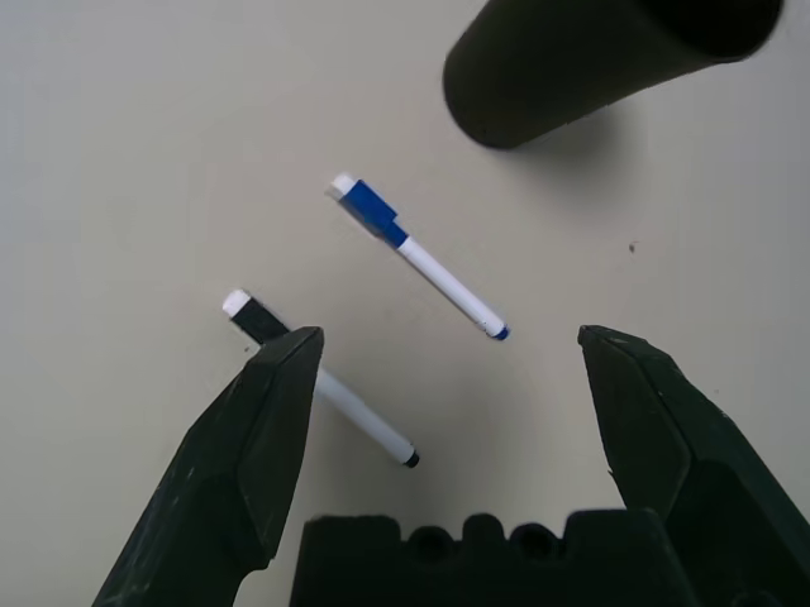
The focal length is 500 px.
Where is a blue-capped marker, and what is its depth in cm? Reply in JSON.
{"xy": [356, 196], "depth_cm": 20.7}
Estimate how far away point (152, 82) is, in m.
0.18
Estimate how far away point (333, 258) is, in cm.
20.9
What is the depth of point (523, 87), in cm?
19.9
